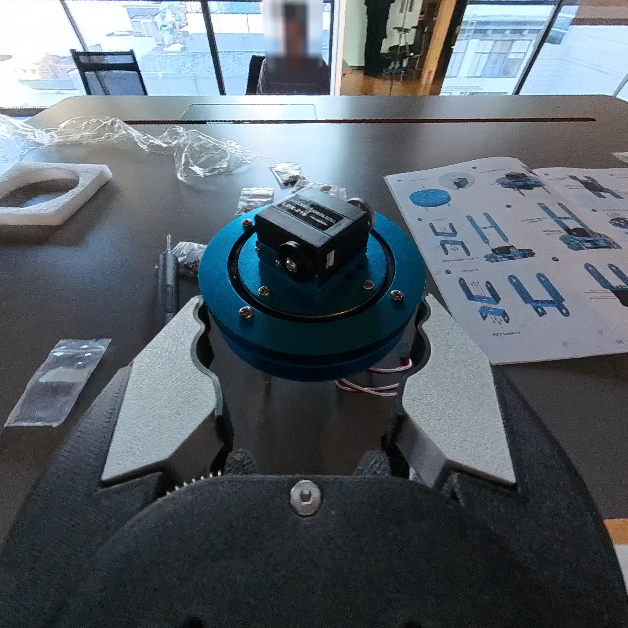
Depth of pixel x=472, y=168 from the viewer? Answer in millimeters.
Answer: roughly 343 millimeters
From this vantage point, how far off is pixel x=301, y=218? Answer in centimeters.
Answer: roughly 12.0 centimeters
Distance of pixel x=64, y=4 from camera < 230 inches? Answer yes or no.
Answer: yes
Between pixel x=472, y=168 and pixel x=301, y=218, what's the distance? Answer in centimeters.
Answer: roughly 33.9 centimeters
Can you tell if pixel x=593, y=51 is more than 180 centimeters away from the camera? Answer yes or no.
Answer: yes
